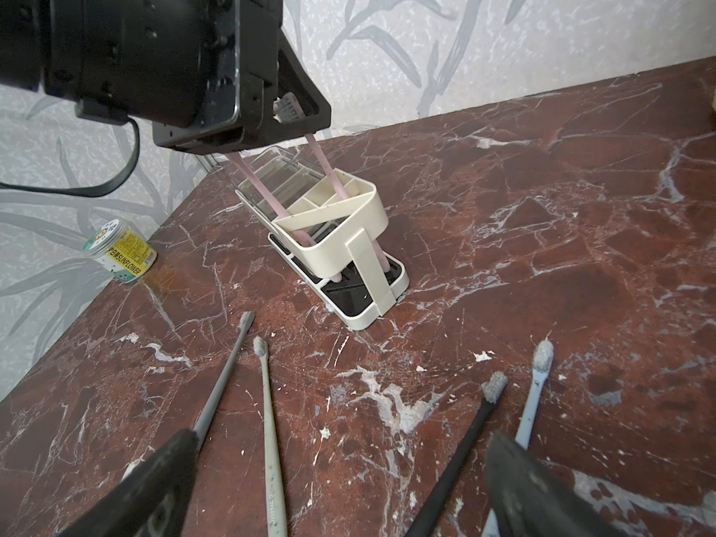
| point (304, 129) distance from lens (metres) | 0.199 |
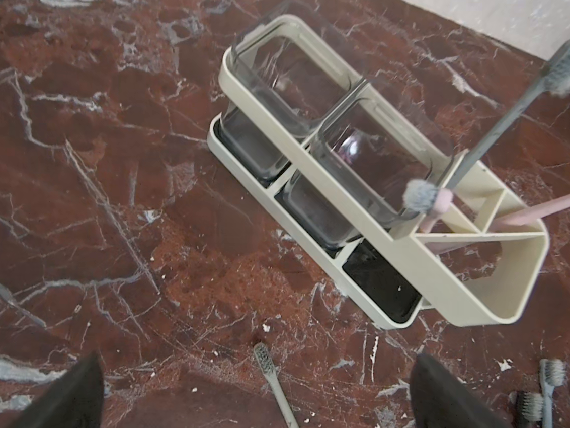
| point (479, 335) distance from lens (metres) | 0.332 |
